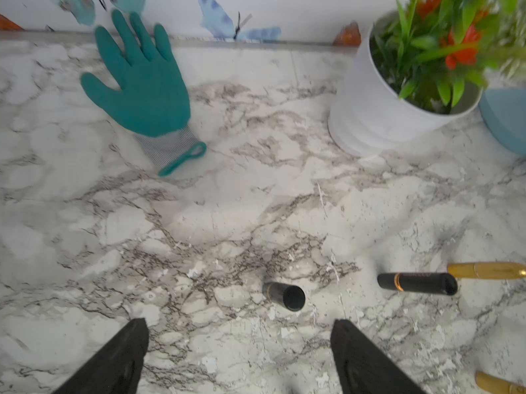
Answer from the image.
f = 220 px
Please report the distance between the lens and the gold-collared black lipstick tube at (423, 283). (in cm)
22.1 centimeters
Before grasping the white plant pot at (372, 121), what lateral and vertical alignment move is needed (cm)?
14.6 centimeters right, then 5.2 centimeters up
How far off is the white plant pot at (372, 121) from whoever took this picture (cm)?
24.2 centimeters
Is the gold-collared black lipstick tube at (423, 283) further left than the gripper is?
Nope
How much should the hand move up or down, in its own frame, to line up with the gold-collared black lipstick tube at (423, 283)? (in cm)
7.9 centimeters down
